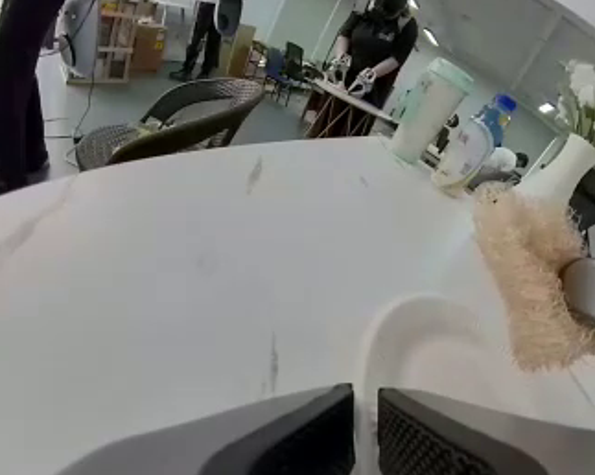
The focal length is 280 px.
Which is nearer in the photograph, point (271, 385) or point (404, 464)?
point (404, 464)

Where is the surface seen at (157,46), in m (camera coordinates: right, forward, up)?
(-1.552, 2.600, 1.989)

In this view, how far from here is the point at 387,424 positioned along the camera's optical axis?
0.089 m

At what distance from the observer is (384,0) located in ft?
4.388

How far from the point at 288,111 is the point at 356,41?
93.74 inches

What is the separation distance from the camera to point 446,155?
43.7 centimetres

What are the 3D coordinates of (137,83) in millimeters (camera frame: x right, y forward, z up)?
(-1629, 2499, 1499)

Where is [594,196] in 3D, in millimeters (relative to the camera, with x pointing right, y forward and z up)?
(1760, 1088, 289)

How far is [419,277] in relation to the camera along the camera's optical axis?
0.211 m

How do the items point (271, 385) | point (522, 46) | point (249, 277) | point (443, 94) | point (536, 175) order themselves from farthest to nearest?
point (522, 46), point (443, 94), point (536, 175), point (249, 277), point (271, 385)

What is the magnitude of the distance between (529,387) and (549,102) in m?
5.880

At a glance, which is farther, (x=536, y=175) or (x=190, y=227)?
(x=536, y=175)

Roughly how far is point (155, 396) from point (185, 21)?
4.211 meters

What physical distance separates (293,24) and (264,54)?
3.308ft

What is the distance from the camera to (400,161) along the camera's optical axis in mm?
482

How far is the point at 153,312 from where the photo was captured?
4.68 inches

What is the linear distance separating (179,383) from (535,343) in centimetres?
14.2

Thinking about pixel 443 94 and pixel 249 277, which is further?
pixel 443 94

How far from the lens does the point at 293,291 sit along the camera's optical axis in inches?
6.14

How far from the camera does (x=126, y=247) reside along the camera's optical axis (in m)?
0.138

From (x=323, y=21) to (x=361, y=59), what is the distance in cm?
427.2

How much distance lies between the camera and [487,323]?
0.195 meters

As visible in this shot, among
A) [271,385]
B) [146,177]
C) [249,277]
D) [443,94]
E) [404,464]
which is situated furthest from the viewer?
[443,94]
